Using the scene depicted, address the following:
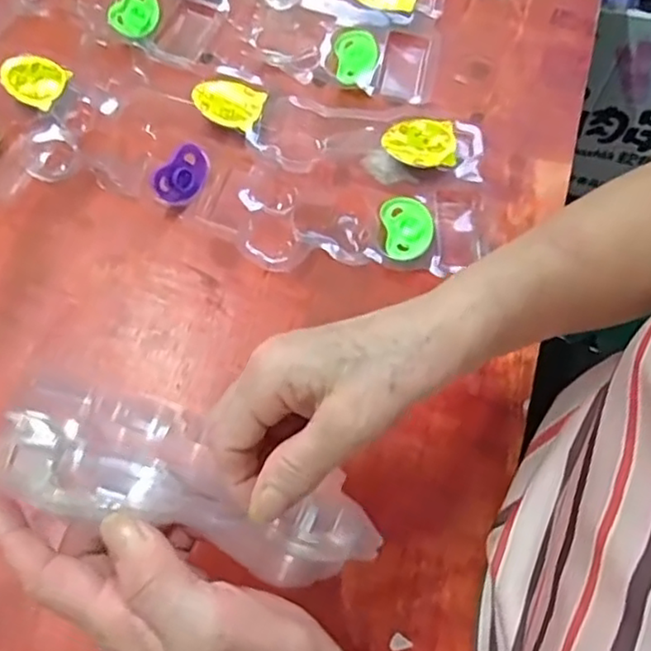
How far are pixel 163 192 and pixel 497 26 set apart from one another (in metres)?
0.310

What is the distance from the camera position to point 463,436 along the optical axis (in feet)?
1.348

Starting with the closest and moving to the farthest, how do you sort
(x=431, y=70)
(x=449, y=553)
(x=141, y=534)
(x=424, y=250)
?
(x=141, y=534), (x=449, y=553), (x=424, y=250), (x=431, y=70)

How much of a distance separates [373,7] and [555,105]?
0.535 feet

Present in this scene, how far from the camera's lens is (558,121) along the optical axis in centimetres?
50.5

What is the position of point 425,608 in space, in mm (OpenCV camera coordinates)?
(57, 160, 369)

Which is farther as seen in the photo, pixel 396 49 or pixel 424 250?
pixel 396 49

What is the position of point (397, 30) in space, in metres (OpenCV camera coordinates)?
(0.057, -0.233, 0.519)

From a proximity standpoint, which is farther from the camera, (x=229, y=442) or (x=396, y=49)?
(x=396, y=49)

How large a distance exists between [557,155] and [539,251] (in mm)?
219

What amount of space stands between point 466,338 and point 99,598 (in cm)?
17.4

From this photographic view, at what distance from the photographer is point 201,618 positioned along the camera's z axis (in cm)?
21.6

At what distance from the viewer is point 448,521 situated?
15.22 inches

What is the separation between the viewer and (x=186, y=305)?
437mm

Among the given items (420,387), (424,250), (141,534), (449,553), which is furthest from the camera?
(424,250)

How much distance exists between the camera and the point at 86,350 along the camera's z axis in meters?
0.425

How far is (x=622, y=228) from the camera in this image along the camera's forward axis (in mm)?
322

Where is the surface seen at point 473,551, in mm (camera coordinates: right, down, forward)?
(86, 132, 381)

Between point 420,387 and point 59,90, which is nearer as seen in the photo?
point 420,387

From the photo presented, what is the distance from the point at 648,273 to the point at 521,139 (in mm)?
207

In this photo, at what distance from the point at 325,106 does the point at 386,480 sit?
272mm

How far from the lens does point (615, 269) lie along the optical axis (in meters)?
0.319

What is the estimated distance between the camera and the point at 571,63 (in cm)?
52.8
